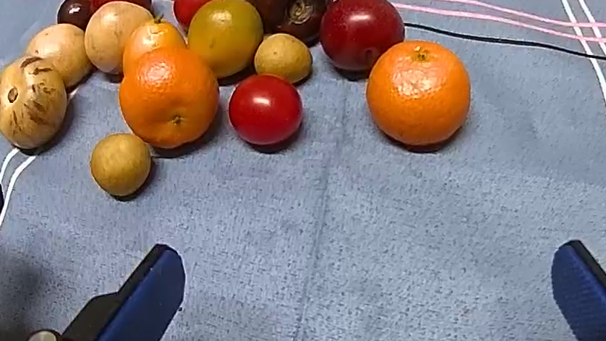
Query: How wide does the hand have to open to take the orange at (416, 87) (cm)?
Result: 4.3
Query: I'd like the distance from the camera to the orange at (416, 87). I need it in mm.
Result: 178
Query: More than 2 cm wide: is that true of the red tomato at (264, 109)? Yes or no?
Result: Yes.
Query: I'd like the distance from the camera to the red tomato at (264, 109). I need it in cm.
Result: 17.8
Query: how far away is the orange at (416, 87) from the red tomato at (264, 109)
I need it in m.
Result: 0.063
